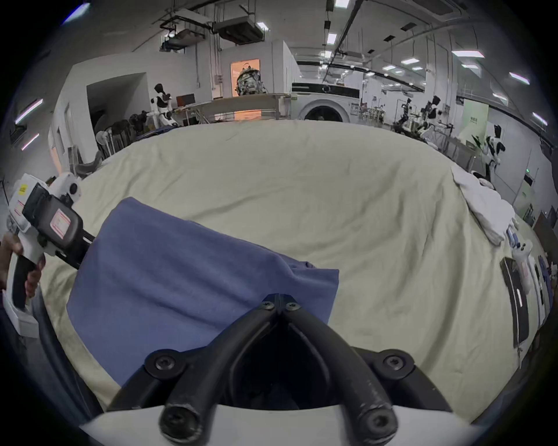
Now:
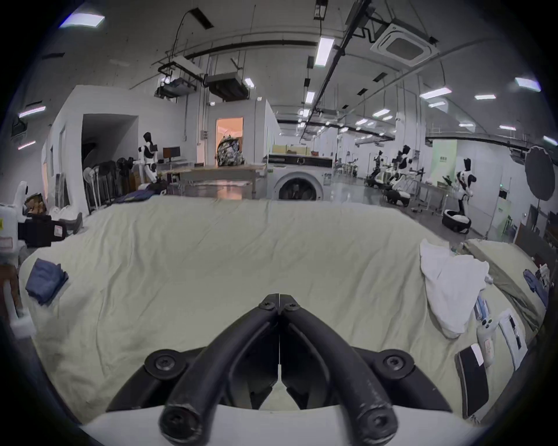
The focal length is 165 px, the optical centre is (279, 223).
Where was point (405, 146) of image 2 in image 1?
[435, 97]
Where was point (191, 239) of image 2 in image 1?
[218, 140]
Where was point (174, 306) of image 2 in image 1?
[199, 179]
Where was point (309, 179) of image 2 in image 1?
[335, 108]
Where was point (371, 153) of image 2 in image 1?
[399, 100]
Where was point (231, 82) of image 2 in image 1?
[243, 26]
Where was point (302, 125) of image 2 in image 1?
[324, 67]
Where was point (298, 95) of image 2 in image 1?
[319, 37]
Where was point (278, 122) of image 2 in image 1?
[298, 63]
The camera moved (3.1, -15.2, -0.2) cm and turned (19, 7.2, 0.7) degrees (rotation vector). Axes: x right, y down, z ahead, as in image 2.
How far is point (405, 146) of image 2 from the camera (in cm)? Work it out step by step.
Same point in image 1: (435, 97)
Lens distortion: too large to triangulate
Depth ≈ 302.6 cm
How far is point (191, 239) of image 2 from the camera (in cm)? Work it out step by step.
Same point in image 1: (218, 140)
Lens distortion: too large to triangulate
Depth ≈ 49.0 cm
